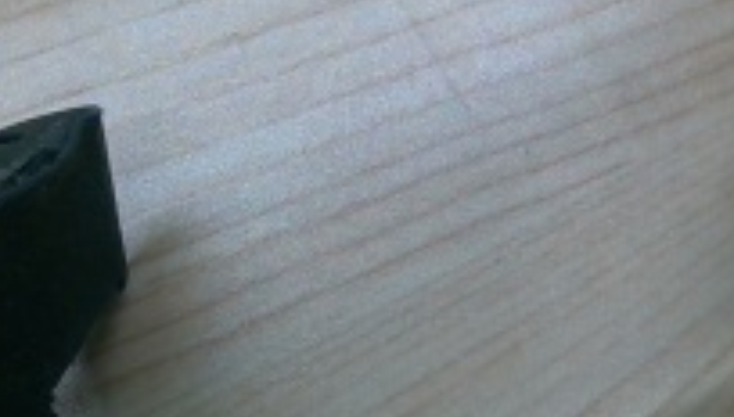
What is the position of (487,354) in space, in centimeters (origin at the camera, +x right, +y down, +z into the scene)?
(1.4, 1.7, 9.3)

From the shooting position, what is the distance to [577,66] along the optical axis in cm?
10.4

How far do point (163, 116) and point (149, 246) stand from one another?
0.71 inches

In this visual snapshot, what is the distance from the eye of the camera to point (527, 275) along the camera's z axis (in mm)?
95

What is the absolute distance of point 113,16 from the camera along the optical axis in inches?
4.40

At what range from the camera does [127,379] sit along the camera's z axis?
95mm

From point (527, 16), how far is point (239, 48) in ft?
0.133

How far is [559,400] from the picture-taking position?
0.090m

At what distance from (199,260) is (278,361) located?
0.053 feet

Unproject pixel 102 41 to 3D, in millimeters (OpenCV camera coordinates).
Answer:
(-37, -23, 110)

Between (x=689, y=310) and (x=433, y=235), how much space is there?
0.106 ft

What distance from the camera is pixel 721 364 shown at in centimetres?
9.0

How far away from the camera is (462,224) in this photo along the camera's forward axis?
3.86 inches

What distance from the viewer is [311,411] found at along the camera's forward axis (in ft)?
0.301

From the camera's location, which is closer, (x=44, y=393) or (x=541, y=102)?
(x=44, y=393)

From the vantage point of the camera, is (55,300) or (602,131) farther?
(602,131)

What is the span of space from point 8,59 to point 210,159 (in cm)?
3.3

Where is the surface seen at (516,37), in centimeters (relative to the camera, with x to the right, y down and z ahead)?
(2.1, -2.4, 10.7)

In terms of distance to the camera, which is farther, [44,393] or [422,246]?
[422,246]

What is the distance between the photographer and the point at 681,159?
0.099 meters

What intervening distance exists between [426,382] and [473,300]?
0.44 inches
